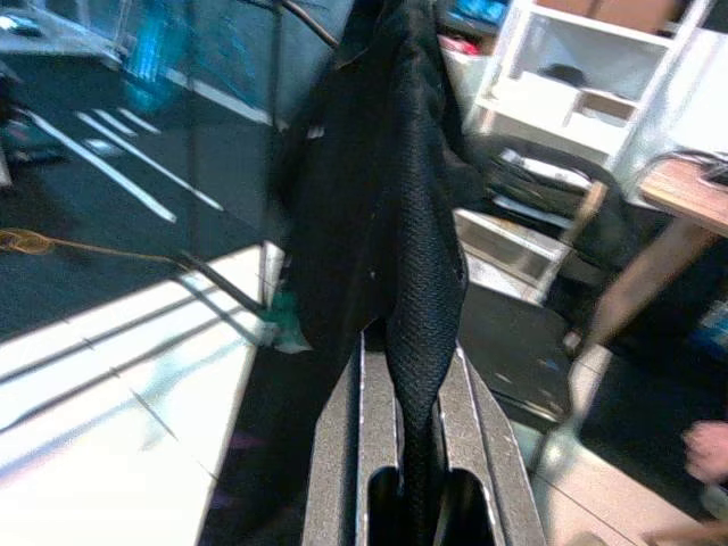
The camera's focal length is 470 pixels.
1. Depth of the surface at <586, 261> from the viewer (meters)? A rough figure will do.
Approx. 0.95 m.
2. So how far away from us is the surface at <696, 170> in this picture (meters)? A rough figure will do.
Approx. 1.01 m.
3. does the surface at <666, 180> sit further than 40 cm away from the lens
Yes.
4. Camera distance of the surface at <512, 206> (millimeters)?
Approx. 920 mm.
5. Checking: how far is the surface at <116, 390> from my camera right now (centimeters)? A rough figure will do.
Approx. 106 cm.
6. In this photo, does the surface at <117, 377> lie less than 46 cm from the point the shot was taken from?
No.
